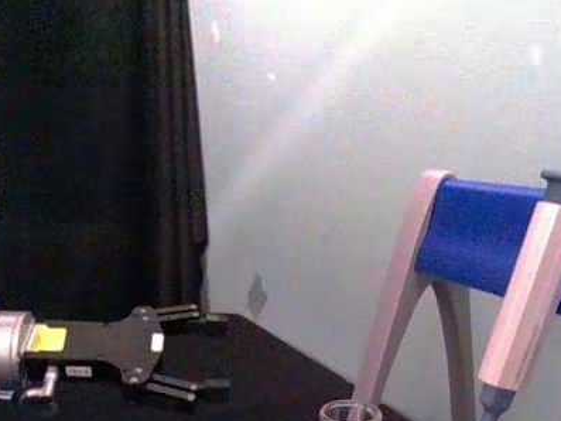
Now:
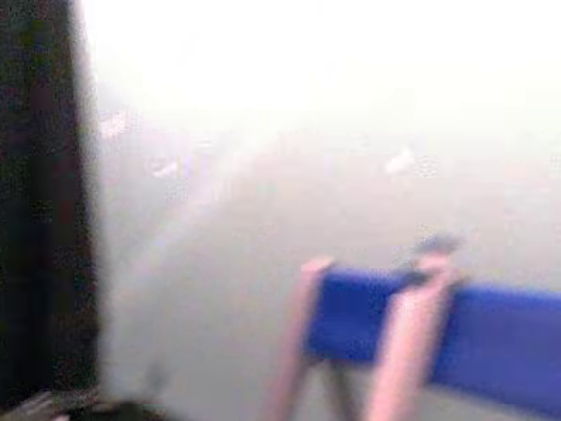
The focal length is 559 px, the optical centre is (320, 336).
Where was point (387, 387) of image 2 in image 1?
[512, 313]
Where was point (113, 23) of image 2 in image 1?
out of view
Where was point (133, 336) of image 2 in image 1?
[234, 254]
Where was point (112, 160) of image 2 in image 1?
[214, 69]
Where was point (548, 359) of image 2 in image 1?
out of view
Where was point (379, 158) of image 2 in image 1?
[509, 52]
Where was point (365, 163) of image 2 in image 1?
[491, 59]
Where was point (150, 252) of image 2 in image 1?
[252, 166]
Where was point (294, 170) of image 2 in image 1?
[408, 71]
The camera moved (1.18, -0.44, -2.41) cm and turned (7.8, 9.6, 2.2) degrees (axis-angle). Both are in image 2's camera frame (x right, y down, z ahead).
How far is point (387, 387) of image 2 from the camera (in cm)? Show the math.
Same point in image 1: (512, 313)
Lens distortion: small
Corrected for the turn = (512, 313) rotated by (-7.8, -9.6, -2.2) degrees = (413, 383)
Parallax in x = 413 − 387 = 26 px
Pixels from centre = 413 − 320 = 93 px
Depth = (focal length × move right − pixels from centre × move ahead) / parallax = (559 × 1.18 − 93 × (-2.41)) / 26 = (659.62 − (-224.13)) / 26 = 883.75 / 26 = 34.0 cm
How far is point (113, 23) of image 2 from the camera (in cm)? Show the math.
Same point in image 1: out of view, so can't triangulate
Depth by eye ≈ 88.5 cm
